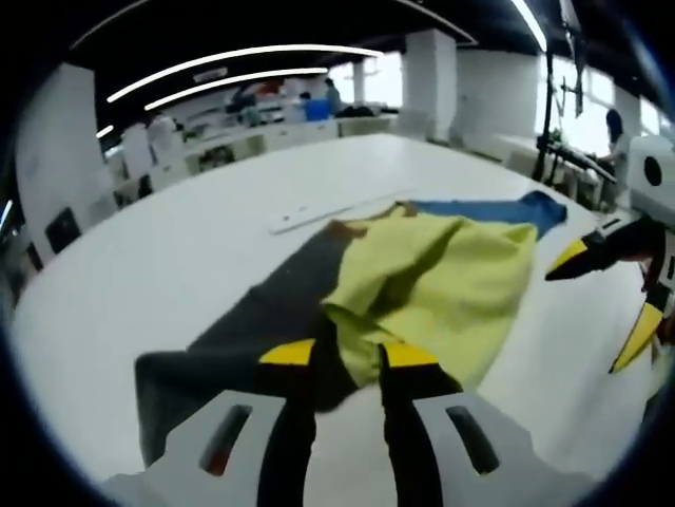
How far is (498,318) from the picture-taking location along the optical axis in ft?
0.50

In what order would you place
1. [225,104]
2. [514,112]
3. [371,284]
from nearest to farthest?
[371,284] < [514,112] < [225,104]

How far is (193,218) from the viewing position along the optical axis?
0.37 m

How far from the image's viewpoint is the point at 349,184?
437mm

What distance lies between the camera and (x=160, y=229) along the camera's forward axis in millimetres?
346

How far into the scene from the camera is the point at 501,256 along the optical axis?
17.9 centimetres

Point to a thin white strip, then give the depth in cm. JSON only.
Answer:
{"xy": [327, 212], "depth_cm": 34.0}

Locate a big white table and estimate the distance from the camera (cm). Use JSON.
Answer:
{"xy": [158, 243], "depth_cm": 30.3}

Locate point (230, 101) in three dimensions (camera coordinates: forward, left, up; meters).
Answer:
(4.423, 3.043, 3.854)

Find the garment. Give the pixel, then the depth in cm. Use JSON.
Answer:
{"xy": [444, 286], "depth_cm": 16.8}

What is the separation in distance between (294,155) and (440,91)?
3.98 metres

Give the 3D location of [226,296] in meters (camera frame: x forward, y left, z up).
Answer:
(0.207, 0.125, -0.050)

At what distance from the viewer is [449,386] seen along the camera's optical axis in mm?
64

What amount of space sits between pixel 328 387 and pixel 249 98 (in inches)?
256.98

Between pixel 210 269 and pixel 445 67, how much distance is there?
15.678 ft

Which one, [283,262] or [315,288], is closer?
[315,288]

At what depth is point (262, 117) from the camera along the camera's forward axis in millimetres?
4343

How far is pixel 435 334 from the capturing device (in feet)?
0.51

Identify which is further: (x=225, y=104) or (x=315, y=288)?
(x=225, y=104)

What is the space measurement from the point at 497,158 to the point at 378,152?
4004 mm
